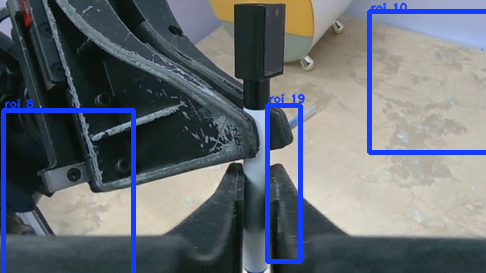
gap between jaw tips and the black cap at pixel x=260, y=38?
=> around 6.0 cm
